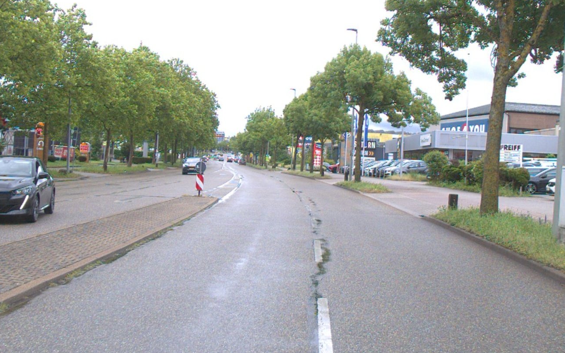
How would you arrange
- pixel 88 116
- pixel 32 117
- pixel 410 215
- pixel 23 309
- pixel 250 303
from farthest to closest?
1. pixel 88 116
2. pixel 32 117
3. pixel 410 215
4. pixel 250 303
5. pixel 23 309

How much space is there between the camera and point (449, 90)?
2095 centimetres

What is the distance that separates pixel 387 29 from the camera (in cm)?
2067

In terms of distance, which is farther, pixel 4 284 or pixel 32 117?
pixel 32 117

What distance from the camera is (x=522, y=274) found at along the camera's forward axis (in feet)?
33.3

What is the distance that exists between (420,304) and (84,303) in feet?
11.9

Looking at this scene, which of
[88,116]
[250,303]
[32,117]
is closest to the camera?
[250,303]

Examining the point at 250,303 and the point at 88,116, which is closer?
the point at 250,303

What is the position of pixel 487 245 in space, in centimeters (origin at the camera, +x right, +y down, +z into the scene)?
(398, 127, 1397)

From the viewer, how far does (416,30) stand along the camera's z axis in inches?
773

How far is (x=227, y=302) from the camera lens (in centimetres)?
763

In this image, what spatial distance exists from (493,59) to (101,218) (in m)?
11.2

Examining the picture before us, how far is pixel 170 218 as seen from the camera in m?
17.0

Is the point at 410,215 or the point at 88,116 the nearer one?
the point at 410,215

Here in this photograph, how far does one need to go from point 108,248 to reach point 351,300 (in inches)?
186

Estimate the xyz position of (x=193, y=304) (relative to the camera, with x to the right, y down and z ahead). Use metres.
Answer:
(-0.94, 1.29, 7.45)

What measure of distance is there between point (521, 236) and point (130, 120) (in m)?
50.4

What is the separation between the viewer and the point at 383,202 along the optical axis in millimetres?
28552

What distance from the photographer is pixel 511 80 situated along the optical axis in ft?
65.5

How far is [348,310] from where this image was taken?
740 cm

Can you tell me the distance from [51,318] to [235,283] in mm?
2789

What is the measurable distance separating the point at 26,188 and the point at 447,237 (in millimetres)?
9291

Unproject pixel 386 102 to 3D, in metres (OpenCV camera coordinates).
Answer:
(6.40, -4.36, 43.62)
